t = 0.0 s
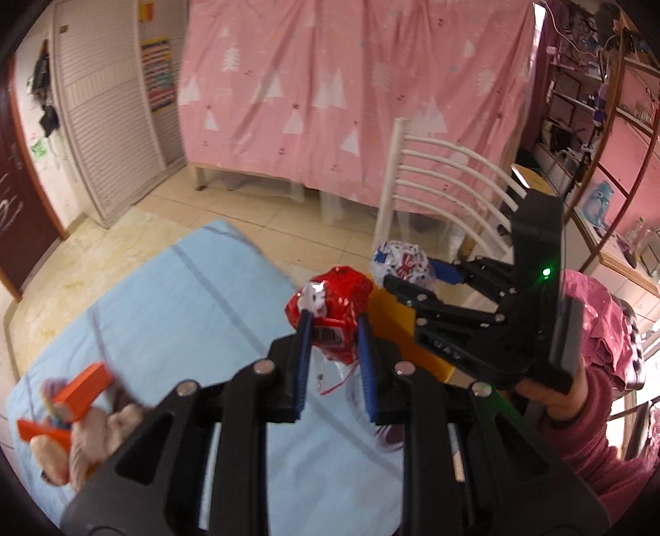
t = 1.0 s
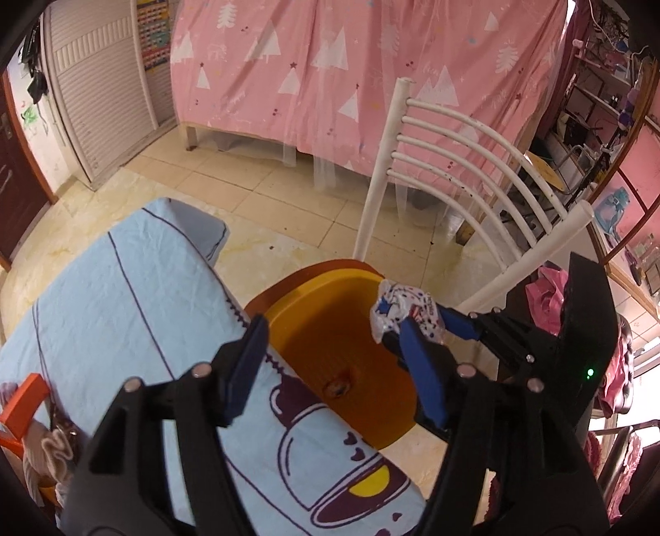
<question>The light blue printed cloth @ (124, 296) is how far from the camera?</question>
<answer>17.8 centimeters</answer>
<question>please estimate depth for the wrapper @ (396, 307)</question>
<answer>18.4 centimeters</answer>
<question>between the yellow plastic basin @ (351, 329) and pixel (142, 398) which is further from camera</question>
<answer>The yellow plastic basin @ (351, 329)</answer>
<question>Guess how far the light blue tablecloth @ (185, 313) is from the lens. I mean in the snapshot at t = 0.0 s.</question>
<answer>24.3 centimeters</answer>
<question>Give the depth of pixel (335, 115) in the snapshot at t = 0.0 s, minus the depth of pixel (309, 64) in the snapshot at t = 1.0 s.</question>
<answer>19.5 centimeters</answer>
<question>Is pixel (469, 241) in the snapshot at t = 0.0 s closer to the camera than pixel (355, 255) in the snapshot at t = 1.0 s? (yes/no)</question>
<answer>No</answer>
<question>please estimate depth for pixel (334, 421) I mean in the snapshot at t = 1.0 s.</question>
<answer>15.3 centimeters</answer>
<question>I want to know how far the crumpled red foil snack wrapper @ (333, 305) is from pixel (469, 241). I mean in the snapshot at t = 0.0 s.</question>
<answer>142.1 centimeters</answer>
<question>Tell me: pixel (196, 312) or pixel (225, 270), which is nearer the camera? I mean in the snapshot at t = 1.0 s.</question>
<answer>Pixel (196, 312)</answer>
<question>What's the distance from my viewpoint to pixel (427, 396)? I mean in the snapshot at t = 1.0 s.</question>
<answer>7.8 centimeters</answer>
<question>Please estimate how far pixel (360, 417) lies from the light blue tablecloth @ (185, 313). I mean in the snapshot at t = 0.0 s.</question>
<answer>20.9 centimeters</answer>
